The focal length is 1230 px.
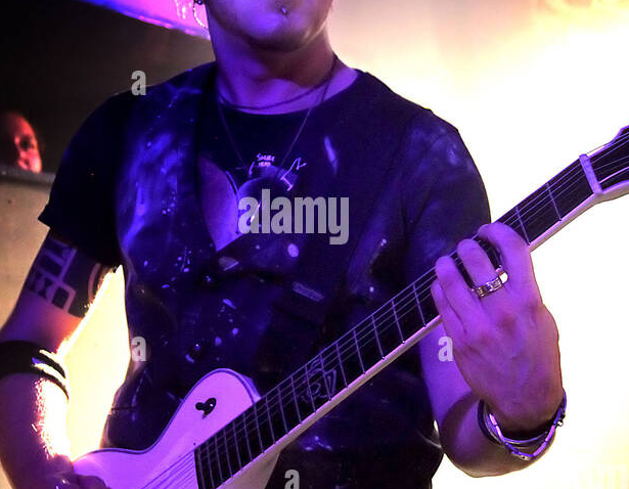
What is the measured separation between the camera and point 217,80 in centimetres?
156

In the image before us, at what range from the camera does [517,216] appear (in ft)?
4.13

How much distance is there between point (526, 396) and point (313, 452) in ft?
0.81

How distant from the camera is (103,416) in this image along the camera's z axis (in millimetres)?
2211

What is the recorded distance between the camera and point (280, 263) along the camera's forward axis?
4.39 feet

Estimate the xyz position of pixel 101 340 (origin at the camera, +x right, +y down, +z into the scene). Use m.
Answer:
(-0.39, 0.17, 2.22)

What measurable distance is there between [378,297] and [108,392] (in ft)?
3.35

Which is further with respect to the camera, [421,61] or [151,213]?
[421,61]

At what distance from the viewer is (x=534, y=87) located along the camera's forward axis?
313 centimetres

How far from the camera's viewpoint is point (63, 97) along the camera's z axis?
2.21m

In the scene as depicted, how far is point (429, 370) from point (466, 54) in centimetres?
185

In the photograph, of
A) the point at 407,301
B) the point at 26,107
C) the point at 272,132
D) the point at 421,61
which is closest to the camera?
the point at 407,301

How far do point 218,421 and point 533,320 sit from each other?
36cm

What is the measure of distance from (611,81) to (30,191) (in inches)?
66.5

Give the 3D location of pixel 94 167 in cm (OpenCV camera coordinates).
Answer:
(-28, -10, 154)

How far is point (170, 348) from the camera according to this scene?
137 cm

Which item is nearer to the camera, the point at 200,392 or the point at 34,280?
the point at 200,392

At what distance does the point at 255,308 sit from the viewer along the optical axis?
4.41 ft

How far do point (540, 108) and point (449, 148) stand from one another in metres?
1.82

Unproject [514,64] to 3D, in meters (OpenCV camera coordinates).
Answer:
(0.50, -0.45, 3.11)

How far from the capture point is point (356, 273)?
1.33 metres

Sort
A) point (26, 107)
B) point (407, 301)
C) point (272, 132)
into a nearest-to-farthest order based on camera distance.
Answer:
point (407, 301) < point (272, 132) < point (26, 107)

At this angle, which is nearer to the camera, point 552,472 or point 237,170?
point 237,170
